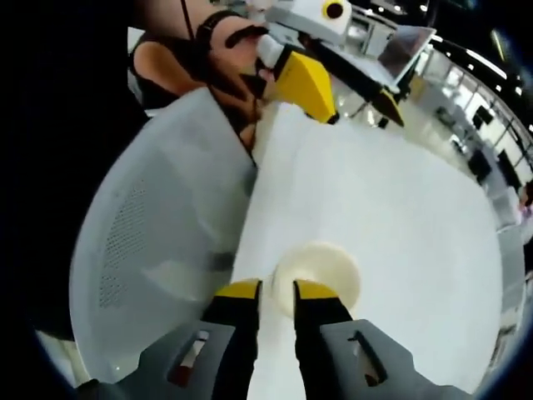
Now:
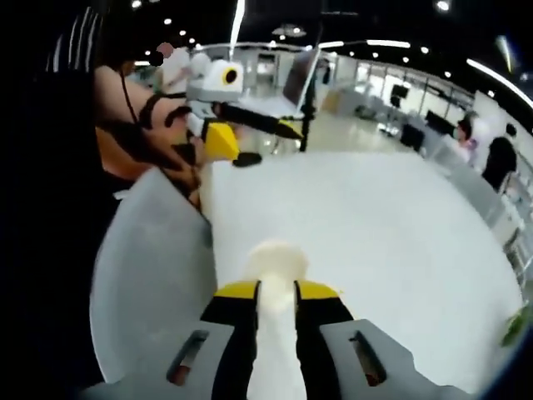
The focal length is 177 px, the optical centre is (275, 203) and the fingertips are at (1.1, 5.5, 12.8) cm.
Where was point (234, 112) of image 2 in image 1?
[327, 56]
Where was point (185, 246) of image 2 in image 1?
[220, 183]
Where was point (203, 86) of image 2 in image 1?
[293, 8]
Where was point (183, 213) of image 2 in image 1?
[228, 147]
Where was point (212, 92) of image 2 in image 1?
[304, 20]
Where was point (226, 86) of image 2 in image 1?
[324, 19]
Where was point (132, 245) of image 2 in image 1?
[154, 167]
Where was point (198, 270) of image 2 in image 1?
[228, 214]
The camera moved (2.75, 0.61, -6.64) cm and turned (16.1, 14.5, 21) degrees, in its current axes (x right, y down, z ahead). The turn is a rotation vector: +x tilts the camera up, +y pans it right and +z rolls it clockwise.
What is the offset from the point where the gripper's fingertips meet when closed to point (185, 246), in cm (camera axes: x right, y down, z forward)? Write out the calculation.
Match in image 1: (220, 183)
Lens distortion: too large to triangulate
Estimated depth ≈ 28.4 cm
Right of the camera ≈ -16.2 cm
Down from the camera ≈ 7.7 cm
From the fingertips = (right, down, depth) - fingertips = (-16.2, 7.7, 28.4) - (1.1, 5.5, 12.8) = (-17.3, 2.2, 15.6) cm
Would closing now pinch that exact spot? no
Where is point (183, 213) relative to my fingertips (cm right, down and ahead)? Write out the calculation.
Match in image 1: (228, 147)
Lens distortion: too large to triangulate
Estimated depth ≈ 31.1 cm
Right of the camera ≈ -17.8 cm
Down from the camera ≈ 2.0 cm
From the fingertips = (right, down, depth) - fingertips = (-17.8, 2.0, 31.1) - (1.1, 5.5, 12.8) = (-18.9, -3.5, 18.3) cm
Would closing now pinch that exact spot? no
